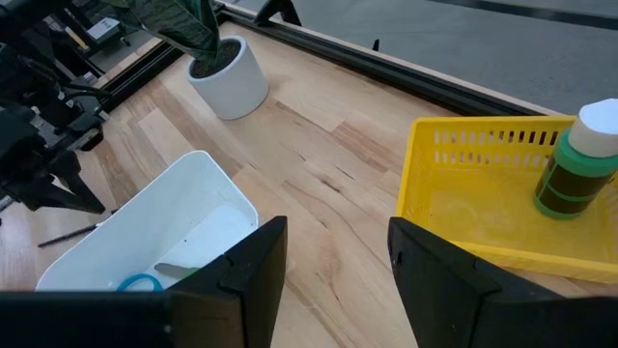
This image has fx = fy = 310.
Where does the yellow tray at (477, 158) sit, left or right, with respect to the gripper? Tell me briefly. Hmm, right.
Is the small green paint bottle positioned less than 7.7 cm from the arm's fingertips? True or false? false
how much further forward from fingertips to the yellow tray
(in cm) Tell me briefly. Roughly 17.2 cm.
